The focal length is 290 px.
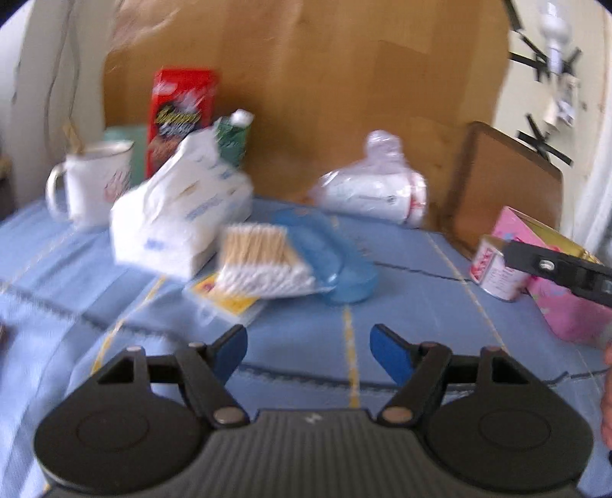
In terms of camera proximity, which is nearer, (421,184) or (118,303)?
(118,303)

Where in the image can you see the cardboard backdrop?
(325, 84)

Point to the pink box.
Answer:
(566, 303)

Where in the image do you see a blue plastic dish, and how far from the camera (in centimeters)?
[329, 253], 24.1 centimeters

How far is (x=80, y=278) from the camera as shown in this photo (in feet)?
0.58

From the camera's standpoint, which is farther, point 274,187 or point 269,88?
point 274,187

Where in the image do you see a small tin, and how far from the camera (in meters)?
(497, 268), 0.279 meters

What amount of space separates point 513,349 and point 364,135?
40.1cm

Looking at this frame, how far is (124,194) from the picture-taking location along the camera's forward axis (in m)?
0.26

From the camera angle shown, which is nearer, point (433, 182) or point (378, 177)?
point (378, 177)

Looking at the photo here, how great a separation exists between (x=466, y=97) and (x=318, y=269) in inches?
18.00

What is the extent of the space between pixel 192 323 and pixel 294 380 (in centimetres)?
7.7

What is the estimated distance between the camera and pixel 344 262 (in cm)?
23.8

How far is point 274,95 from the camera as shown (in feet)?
1.37

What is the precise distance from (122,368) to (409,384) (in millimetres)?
90

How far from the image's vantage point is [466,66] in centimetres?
37.5

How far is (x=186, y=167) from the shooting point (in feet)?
0.71

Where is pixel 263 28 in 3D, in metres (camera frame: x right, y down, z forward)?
(-0.083, -0.386, 0.350)

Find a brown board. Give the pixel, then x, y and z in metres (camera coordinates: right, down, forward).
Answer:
[501, 184], at (0.370, -0.150, 0.454)

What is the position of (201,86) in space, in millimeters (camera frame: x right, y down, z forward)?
(-147, -228, 300)

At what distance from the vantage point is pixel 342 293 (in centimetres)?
22.3

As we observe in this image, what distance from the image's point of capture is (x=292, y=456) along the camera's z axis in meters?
0.05

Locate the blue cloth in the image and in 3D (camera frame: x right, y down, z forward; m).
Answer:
[402, 291], at (0.085, 0.030, 0.261)
